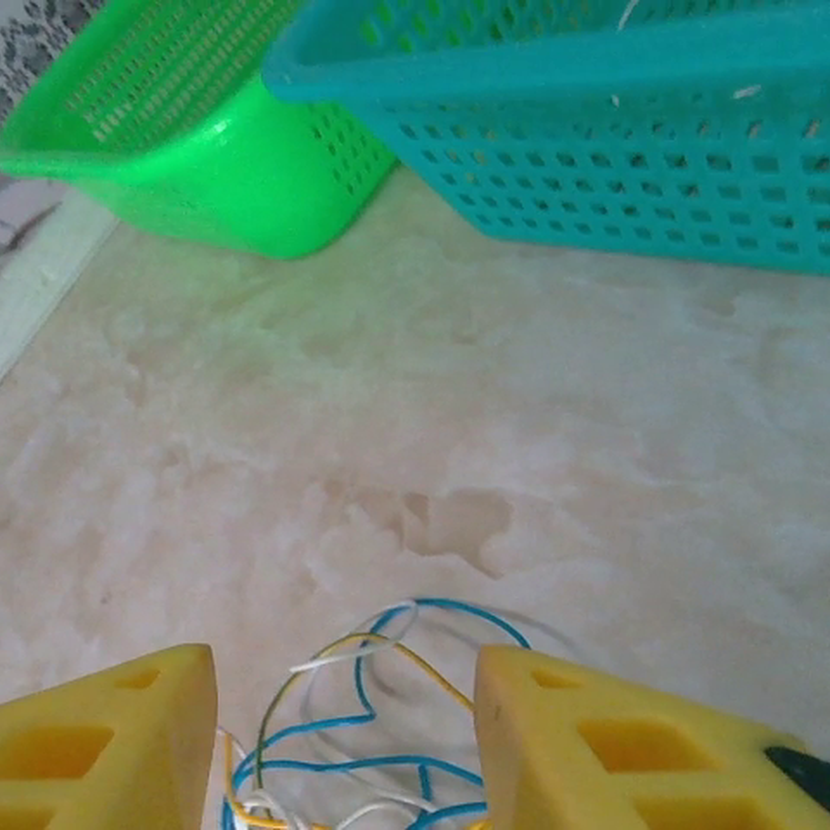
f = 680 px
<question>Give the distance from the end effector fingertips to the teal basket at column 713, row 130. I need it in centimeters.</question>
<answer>Roughly 14.8 cm</answer>
